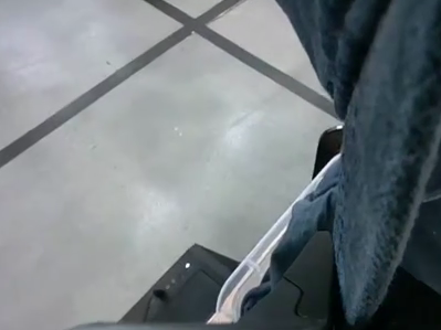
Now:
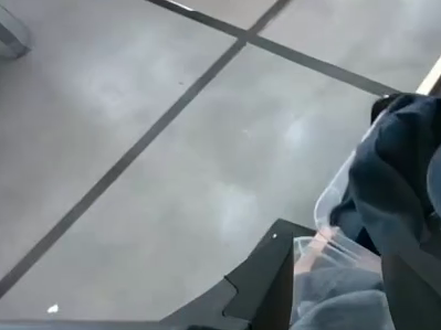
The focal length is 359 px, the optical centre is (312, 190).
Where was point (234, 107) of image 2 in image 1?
[168, 100]
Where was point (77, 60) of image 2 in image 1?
out of view
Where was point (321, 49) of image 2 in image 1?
[273, 54]
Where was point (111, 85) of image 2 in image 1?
[19, 49]
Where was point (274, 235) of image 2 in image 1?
[187, 265]
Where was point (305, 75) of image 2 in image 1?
[253, 79]
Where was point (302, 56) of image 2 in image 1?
[252, 58]
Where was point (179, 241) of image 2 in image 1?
[77, 247]
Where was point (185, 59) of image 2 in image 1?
[118, 36]
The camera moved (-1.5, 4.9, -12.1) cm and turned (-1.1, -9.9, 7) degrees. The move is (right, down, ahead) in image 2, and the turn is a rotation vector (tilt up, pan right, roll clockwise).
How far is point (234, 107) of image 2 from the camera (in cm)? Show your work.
Same point in image 1: (168, 100)
Lens distortion: small
Corrected for the turn = (168, 100) rotated by (1.1, 9.9, -7) degrees = (226, 111)
Shift in x = 226 - 234 = -8 px, too small to triangulate
Estimated depth ≈ 179.5 cm
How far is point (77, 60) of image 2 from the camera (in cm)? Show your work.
Same point in image 1: out of view, so can't triangulate
Estimated depth ≈ 216.7 cm
